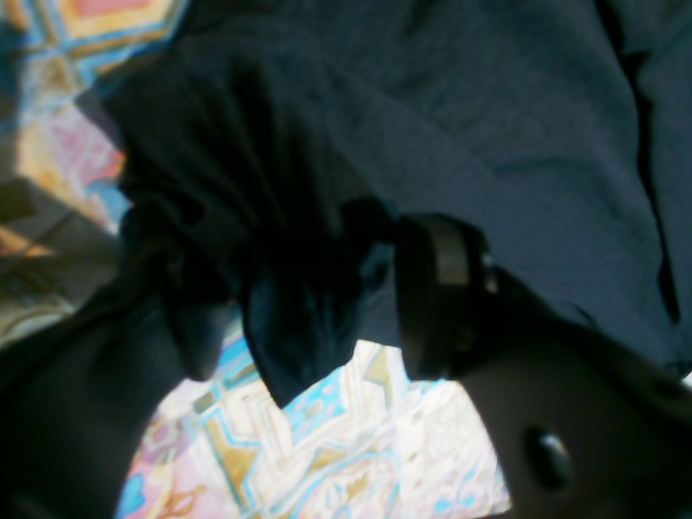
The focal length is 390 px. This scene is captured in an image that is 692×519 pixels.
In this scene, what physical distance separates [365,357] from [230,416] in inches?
2.29

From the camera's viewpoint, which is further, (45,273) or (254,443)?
(254,443)

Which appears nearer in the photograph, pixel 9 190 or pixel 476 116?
pixel 9 190

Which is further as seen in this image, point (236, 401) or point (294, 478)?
point (294, 478)

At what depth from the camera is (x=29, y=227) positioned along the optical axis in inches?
3.40

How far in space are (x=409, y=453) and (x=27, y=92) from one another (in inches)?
8.74

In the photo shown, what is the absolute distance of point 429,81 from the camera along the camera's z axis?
13.2cm

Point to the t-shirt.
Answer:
(507, 130)

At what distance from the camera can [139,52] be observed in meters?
0.09

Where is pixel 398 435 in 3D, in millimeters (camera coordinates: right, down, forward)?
(27, 91, 203)

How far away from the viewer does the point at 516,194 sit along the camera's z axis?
0.587ft

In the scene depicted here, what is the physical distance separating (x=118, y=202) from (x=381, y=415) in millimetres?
149

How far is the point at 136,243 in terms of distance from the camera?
91 mm

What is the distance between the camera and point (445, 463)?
246mm

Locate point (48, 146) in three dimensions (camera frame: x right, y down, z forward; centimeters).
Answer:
(-6.6, -2.5, 8.3)

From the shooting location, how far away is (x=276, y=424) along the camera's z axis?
14.9 cm

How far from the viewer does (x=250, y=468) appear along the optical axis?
0.15 meters

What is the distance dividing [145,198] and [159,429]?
7.7 cm
